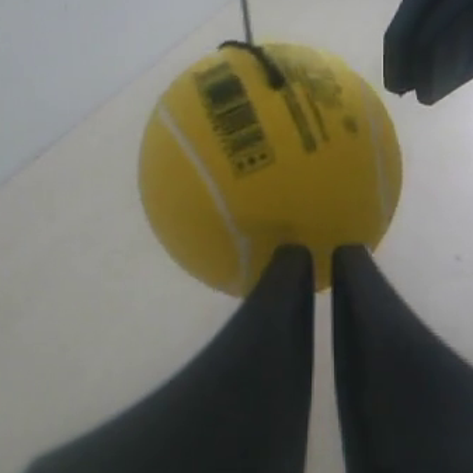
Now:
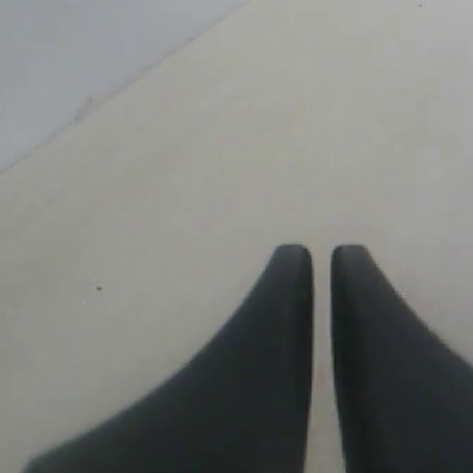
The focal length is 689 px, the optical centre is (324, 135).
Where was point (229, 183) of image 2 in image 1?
[76, 334]
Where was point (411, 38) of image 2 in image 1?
hidden
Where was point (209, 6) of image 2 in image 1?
[64, 115]
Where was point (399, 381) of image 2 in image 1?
on the gripper
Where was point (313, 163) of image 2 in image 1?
[177, 296]
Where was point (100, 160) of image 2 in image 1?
out of view
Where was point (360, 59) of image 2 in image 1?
hidden
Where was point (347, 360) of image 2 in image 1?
on the gripper
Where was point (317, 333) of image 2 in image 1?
on the gripper
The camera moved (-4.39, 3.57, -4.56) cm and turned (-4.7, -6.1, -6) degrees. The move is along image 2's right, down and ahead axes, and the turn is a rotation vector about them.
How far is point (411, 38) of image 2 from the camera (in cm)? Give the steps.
Same point in image 1: hidden, so can't triangulate
Depth ≈ 61.4 cm
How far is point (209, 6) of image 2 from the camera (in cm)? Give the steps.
Same point in image 1: (64, 115)
Lens distortion: small
Corrected for the turn = (64, 115) rotated by (4.7, 6.1, 6) degrees = (150, 37)
Parallax in x = 150 - 209 = -59 px
Pixels from centre = 150 - 324 = -174 px
Depth = (focal length × move right - pixels from centre × move ahead) / parallax = (689 × (-4.39) - (-174) × (-4.56)) / (-59) = (-3024.71 - 793.44) / (-59) = -3818.15 / (-59) = 64.7 cm
